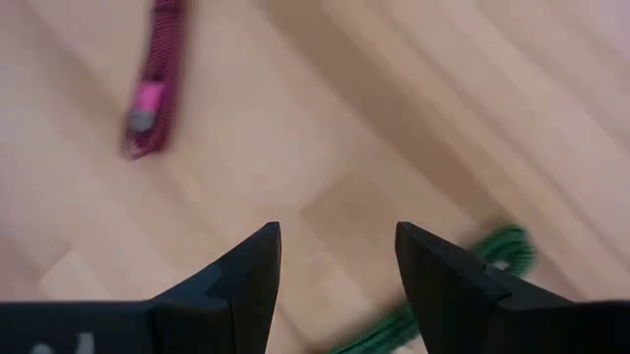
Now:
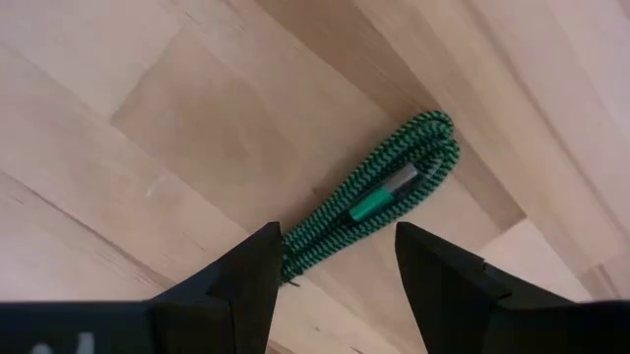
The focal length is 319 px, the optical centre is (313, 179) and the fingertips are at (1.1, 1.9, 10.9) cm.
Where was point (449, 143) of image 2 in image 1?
[527, 246]
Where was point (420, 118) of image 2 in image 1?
[503, 227]
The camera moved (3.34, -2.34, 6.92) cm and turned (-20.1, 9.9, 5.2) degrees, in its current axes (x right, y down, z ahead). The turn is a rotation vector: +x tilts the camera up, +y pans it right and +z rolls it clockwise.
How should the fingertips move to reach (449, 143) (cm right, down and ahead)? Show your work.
In image 1: (527, 246)
Lens distortion: small, but the shift is too small to rely on once the turn is undone
Depth ≈ 12.1 cm
Right of the camera = (x - centre x) · depth / focal length = (449 - 313) · 12.1 / 319 = 5.2 cm
Down from the camera = (y - centre y) · depth / focal length = (143 - 179) · 12.1 / 319 = -1.4 cm
Offset = (right, down, depth) - fingertips = (5.2, -1.4, 12.1) - (1.1, 1.9, 10.9) = (4.1, -3.3, 1.2) cm
If I closed now, would that point be between the fingertips? no
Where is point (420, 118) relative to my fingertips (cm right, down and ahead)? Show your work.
In image 1: (503, 227)
Lens distortion: small
Corrected for the turn = (503, 227) rotated by (20.1, -9.9, -5.2) degrees = (435, 100)
Shift in y = 100 - 118 = -18 px
Pixels from centre = 100 - 179 = -79 px
Depth = (focal length · move down - pixels from centre · move ahead) / shift = (319 · (-2.34) - (-79) · 6.92) / (-18) = (-746.46 - (-546.68)) / (-18) = -199.78 / (-18) = 11.1 cm
Right of the camera = (x - centre x) · depth / focal length = (420 - 313) · 11.1 / 319 = 3.7 cm
Down from the camera = (y - centre y) · depth / focal length = (118 - 179) · 11.1 / 319 = -2.1 cm
Offset = (right, down, depth) - fingertips = (3.7, -2.1, 11.1) - (1.1, 1.9, 10.9) = (2.6, -4.0, 0.2) cm
If I closed now, would that point be between the fingertips? no
